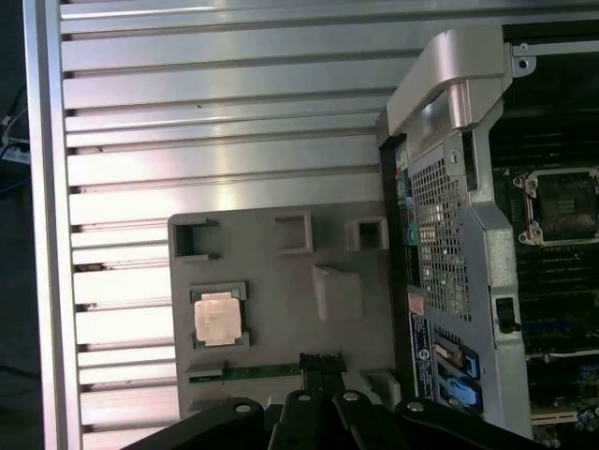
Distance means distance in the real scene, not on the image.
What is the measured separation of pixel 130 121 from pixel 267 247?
0.190m

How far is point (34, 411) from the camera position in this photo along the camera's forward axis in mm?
1156

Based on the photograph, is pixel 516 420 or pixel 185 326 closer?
pixel 516 420

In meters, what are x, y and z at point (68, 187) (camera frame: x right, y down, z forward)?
(-0.235, -0.043, 0.374)

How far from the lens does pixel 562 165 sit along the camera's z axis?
0.365 m

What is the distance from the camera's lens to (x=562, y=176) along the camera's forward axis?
364 millimetres

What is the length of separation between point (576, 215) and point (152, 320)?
0.434 meters

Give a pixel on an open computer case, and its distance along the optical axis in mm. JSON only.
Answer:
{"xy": [449, 235], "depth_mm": 256}

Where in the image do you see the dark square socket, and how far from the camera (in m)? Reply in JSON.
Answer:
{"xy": [562, 207], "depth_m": 0.363}

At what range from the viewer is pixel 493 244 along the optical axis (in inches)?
8.21

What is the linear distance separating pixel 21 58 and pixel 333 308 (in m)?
1.463

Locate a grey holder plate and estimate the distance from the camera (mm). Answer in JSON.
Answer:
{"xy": [272, 282], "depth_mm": 366}

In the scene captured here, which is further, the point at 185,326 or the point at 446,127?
the point at 185,326

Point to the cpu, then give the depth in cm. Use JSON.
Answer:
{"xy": [217, 318], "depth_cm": 34.9}

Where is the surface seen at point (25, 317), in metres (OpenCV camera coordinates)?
(-0.866, 0.277, 1.157)

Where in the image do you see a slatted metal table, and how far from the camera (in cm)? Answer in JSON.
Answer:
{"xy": [235, 94], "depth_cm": 37.9}

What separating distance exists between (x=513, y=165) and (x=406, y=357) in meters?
0.217

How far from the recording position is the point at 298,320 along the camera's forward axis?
365 mm

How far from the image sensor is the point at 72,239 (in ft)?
1.215

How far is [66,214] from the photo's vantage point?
1.213ft

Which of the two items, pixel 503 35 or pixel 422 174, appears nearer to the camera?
pixel 503 35

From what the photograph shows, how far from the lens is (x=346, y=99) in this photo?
0.381 meters
